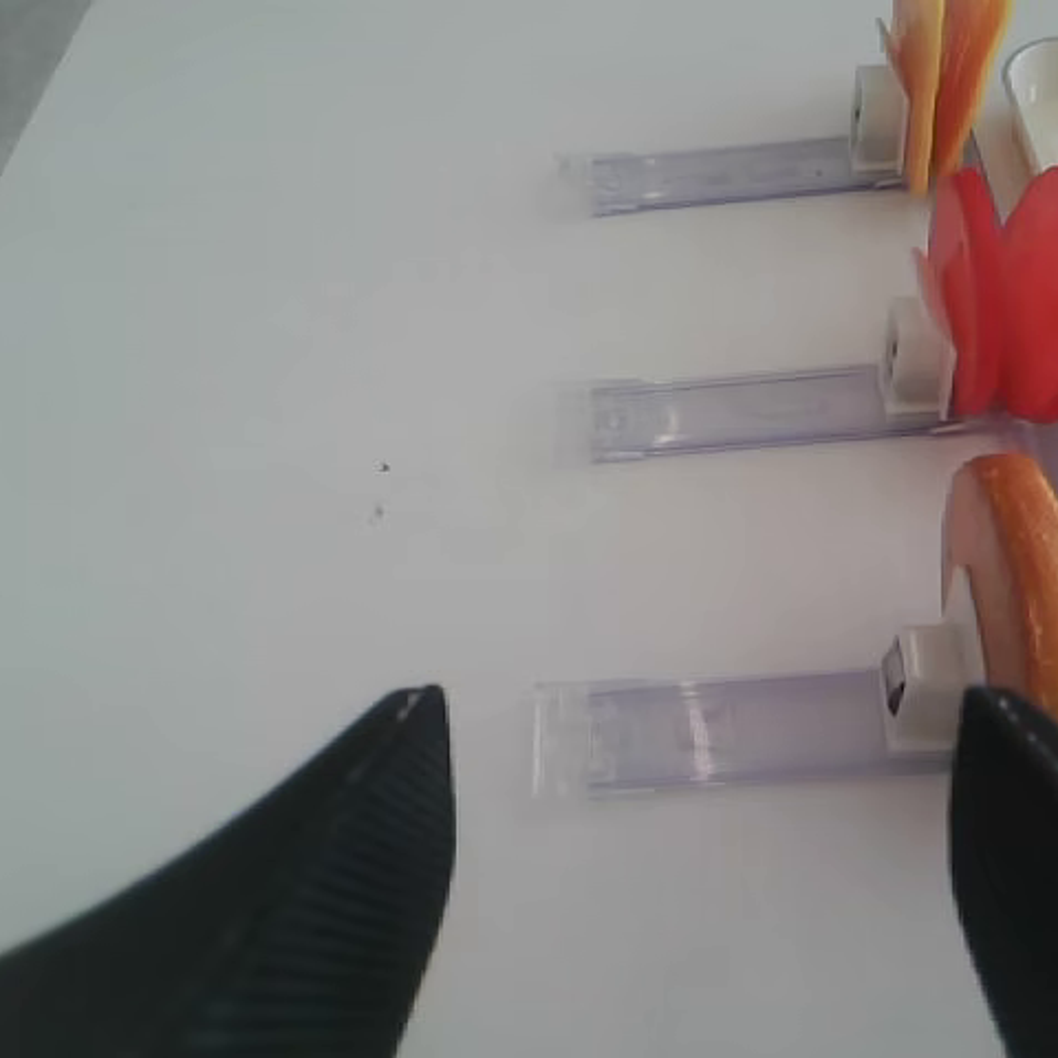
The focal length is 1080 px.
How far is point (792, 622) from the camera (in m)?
0.350
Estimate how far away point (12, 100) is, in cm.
56.6
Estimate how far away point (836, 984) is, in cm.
28.6
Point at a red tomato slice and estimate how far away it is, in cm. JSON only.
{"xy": [962, 274], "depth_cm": 34.0}
